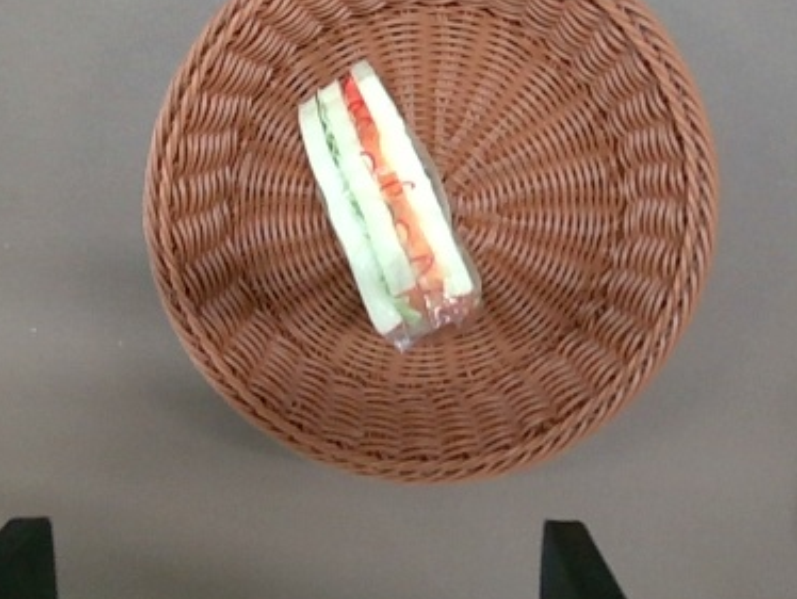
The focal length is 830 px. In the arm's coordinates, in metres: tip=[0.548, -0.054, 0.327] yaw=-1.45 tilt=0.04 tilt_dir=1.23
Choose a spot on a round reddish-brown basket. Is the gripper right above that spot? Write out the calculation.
Round reddish-brown basket: pixel (546, 94)
Spot straight below the gripper: (360, 273)
Error right in the image ≈ 0.103 m
Error up in the image ≈ 0.100 m
Image right, in the arm's axes = (cos(yaw), sin(yaw)) = (cos(-1.45), sin(-1.45)) = (0.121, -0.993)
Image up, in the arm's axes = (-sin(yaw), cos(yaw)) = (0.993, 0.121)
Move = error right × image right + error up × image up = 0.103 × (0.121, -0.993) + 0.100 × (0.993, 0.121) = (0.112, -0.090) m
Target = tip + move = (0.548, -0.054) + (0.112, -0.090) = (0.660, -0.144) m
Length of the move = √(0.112² + (-0.090)²) = 0.144 m
Lined up (within 0.02 m)? 0.144 ≥ 0.02, so no
